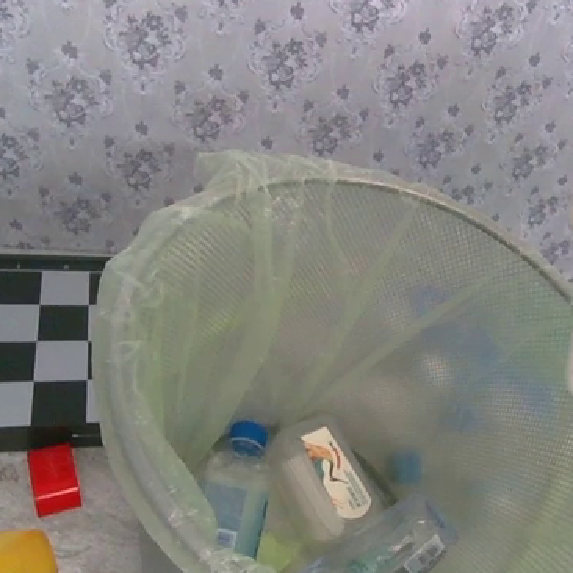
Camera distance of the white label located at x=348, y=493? approx. 47.9 cm
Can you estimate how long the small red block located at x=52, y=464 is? approx. 4.8 cm
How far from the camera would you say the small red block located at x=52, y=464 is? approx. 47.3 cm
